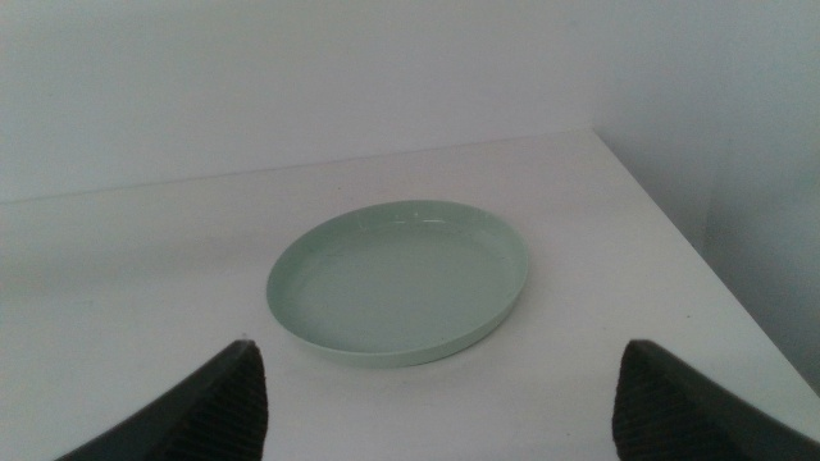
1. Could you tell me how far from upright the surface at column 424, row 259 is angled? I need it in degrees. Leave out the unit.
89
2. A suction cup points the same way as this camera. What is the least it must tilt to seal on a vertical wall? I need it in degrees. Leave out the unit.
31
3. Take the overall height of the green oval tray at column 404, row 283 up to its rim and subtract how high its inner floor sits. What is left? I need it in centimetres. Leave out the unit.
1.7
